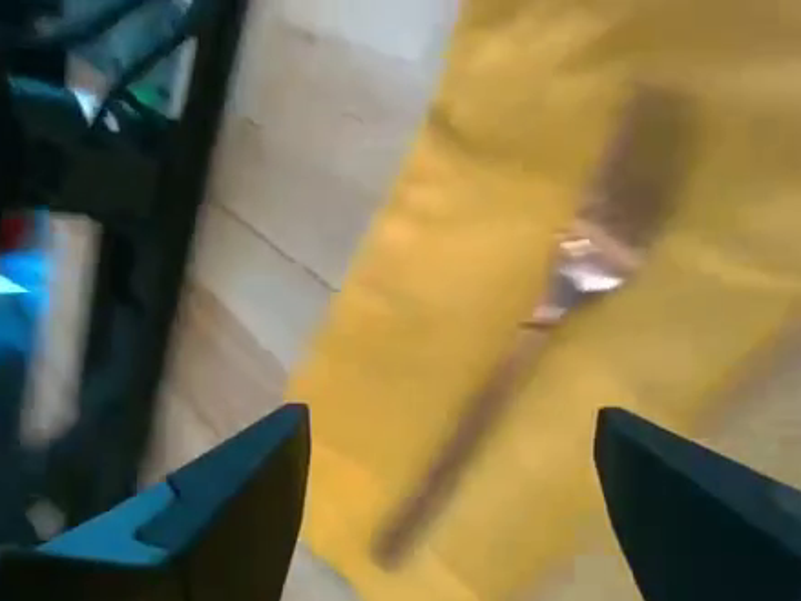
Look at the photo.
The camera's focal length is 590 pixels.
From the wrist camera, does the fork at (x=477, y=413) show up left or right of the gripper? Tell me briefly. If it isn't there, say "N/A".
Going by the photo, right.

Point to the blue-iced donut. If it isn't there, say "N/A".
N/A

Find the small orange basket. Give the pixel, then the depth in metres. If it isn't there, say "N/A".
N/A

